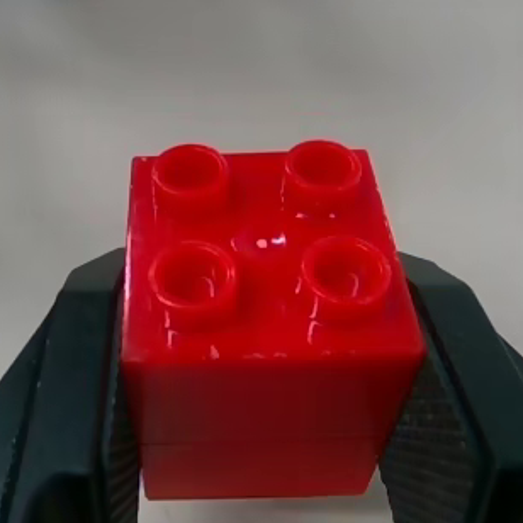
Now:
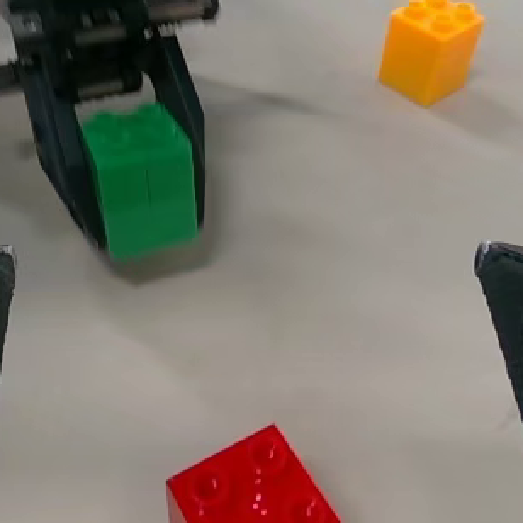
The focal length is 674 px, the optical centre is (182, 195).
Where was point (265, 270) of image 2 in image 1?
[396, 88]
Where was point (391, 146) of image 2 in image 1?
out of view
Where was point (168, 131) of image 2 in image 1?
moved
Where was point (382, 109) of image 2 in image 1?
out of view
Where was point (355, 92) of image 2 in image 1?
out of view
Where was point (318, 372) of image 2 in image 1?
[453, 227]
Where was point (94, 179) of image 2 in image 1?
moved
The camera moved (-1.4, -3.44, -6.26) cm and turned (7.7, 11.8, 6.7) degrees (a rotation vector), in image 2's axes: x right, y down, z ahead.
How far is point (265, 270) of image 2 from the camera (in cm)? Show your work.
Same point in image 1: (396, 88)
Lens distortion: small
Without the rotation = (396, 88) rotated by (-7.7, -11.8, -6.7) degrees = (241, 167)
Parallax in y = 167 − 270 = -103 px
Pixels from centre = 167 − 195 = -28 px
Depth = (focal length × move down − pixels from centre × move ahead) ÷ parallax = (674 × (-3.44) − (-28) × (-6.26)) ÷ (-103) = (-2318.56 − 175.28) ÷ (-103) = -2493.84 ÷ (-103) = 24.2 cm
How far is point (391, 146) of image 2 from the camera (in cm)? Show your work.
Same point in image 1: out of view, so can't triangulate
Estimated depth ≈ 28.8 cm
